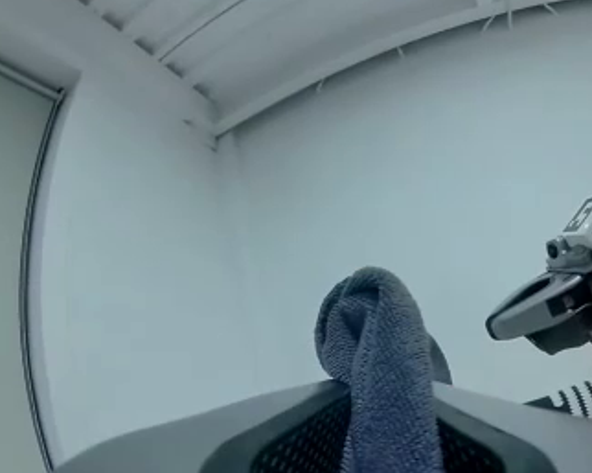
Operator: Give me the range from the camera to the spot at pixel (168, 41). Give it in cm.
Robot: 137.2 centimetres
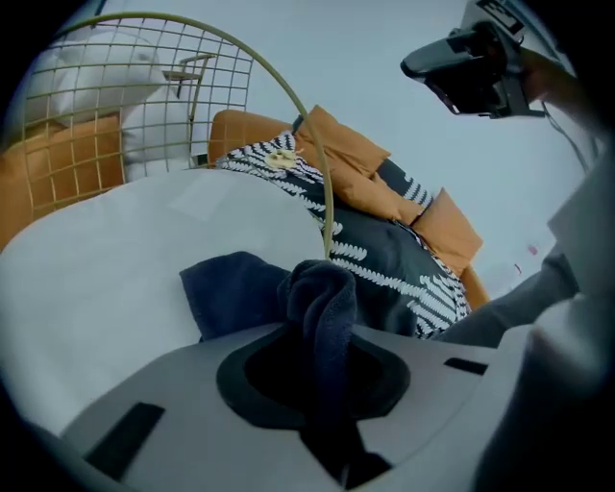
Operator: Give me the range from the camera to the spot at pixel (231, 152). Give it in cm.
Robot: 47.5 centimetres
